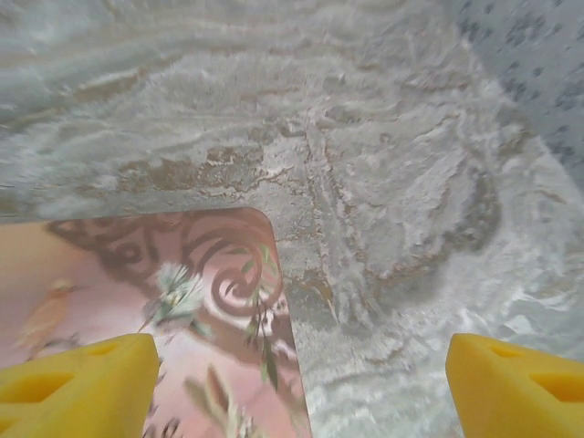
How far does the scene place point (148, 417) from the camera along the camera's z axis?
0.528ft

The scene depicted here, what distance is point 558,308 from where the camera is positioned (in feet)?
1.256

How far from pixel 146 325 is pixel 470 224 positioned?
13.39 inches

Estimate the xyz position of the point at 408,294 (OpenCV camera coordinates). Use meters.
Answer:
(0.110, 0.070, 0.331)

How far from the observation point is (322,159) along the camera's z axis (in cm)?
34.2

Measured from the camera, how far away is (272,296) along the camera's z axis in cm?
19.7

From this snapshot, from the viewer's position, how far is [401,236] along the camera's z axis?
1.138 ft

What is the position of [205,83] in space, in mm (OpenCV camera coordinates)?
(-76, -122, 321)

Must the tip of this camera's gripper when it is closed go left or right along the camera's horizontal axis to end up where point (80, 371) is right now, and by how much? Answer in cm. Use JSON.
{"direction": "left", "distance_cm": 4.4}

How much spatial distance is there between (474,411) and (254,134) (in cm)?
28.0

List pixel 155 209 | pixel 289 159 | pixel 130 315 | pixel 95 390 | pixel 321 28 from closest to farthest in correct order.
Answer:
pixel 95 390 → pixel 130 315 → pixel 155 209 → pixel 289 159 → pixel 321 28

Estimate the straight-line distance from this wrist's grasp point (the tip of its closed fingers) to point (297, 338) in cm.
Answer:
19.9

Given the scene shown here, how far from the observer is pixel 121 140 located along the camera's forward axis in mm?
279

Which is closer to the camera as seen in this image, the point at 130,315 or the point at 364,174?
the point at 130,315

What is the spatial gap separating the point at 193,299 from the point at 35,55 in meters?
0.245

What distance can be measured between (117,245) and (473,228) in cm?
34.8

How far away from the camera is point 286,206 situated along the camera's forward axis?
12.28 inches

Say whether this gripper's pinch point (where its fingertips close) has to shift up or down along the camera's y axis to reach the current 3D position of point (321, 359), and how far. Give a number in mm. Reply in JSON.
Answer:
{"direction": "down", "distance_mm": 77}

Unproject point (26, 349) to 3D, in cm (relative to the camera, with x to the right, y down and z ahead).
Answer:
(-11.4, 5.6, 15.3)

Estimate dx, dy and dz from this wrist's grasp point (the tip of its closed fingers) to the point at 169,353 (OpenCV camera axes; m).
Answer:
(-0.060, 0.030, 0.078)

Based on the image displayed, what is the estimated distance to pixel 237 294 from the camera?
0.625ft

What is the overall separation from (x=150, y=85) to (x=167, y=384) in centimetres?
24.2

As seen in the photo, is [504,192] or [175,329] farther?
[504,192]

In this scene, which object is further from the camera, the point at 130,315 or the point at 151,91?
the point at 151,91

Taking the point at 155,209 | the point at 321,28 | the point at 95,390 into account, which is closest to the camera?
the point at 95,390

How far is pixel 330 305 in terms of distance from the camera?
0.300 metres

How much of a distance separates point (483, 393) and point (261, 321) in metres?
0.128
